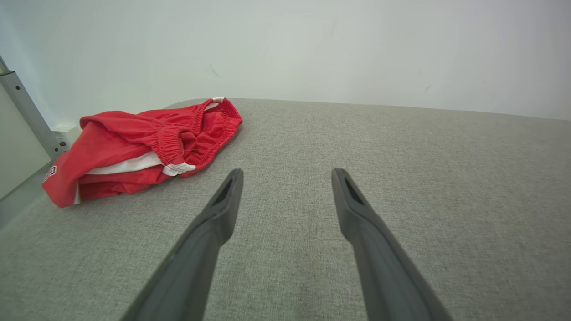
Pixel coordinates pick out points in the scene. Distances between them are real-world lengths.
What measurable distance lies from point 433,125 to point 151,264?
15.00 inches

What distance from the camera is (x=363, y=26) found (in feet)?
1.650

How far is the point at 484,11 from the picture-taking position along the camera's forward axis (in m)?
0.458

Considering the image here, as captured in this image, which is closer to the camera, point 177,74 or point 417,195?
point 417,195

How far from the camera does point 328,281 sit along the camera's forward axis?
16.1 cm

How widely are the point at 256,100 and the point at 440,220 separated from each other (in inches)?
14.01

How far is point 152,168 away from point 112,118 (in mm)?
73

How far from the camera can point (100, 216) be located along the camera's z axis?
20.2 centimetres

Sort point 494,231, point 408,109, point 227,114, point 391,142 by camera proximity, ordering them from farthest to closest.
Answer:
point 408,109, point 227,114, point 391,142, point 494,231

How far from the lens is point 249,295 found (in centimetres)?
15.5

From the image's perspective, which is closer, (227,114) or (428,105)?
(227,114)

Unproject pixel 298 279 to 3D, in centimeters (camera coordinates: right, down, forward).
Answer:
(0.9, 8.6, 16.2)

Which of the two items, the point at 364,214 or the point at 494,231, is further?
the point at 494,231

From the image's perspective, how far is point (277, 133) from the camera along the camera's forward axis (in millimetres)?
309

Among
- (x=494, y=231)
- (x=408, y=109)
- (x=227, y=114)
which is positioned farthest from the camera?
(x=408, y=109)

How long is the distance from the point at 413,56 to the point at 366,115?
0.301m

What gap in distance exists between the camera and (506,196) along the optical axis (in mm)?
206

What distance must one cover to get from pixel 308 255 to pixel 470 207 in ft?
0.511

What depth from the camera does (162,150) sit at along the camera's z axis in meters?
0.203

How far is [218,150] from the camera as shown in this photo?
27.5 cm

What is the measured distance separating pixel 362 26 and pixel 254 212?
0.513m

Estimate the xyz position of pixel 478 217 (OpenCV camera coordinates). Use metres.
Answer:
(0.169, 0.050, 0.190)

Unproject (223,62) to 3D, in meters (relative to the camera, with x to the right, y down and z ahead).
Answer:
(-0.162, -0.258, 0.574)
